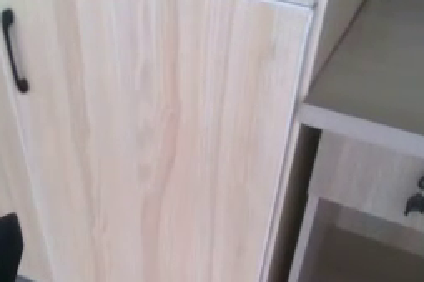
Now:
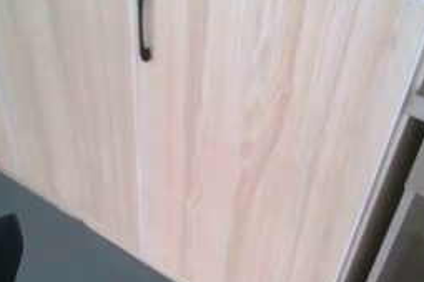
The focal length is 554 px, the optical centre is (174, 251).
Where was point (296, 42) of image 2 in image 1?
[176, 60]
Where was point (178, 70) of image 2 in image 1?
[60, 99]
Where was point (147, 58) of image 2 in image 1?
[24, 90]
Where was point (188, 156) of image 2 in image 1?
[87, 185]
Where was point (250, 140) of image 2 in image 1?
[147, 162]
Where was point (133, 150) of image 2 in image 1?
[29, 184]
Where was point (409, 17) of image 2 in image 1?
[284, 27]
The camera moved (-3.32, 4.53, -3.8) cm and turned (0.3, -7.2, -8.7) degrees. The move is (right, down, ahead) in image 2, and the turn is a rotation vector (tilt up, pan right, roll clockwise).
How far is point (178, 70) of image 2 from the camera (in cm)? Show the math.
In image 1: (60, 99)
Lens distortion: small
Corrected for the turn = (60, 99) rotated by (-0.3, 7.2, 8.7) degrees = (154, 94)
Disparity in x = 154 − 178 = -24 px
Pixels from centre = 154 − 174 = -20 px
Depth = (focal length × move right − pixels from centre × move ahead) / disparity = (554 × (-3.32) − (-20) × (-3.8)) / (-24) = (-1839.28 − 76) / (-24) = -1915.28 / (-24) = 79.8 cm
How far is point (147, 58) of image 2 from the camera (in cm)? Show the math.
In image 1: (24, 90)
Lens distortion: small
Corrected for the turn = (24, 90) rotated by (-0.3, 7.2, 8.7) degrees = (121, 82)
Disparity in x = 121 − 147 = -26 px
Pixels from centre = 121 − 174 = -53 px
Depth = (focal length × move right − pixels from centre × move ahead) / disparity = (554 × (-3.32) − (-53) × (-3.8)) / (-26) = (-1839.28 − 201.4) / (-26) = -2040.68 / (-26) = 78.5 cm
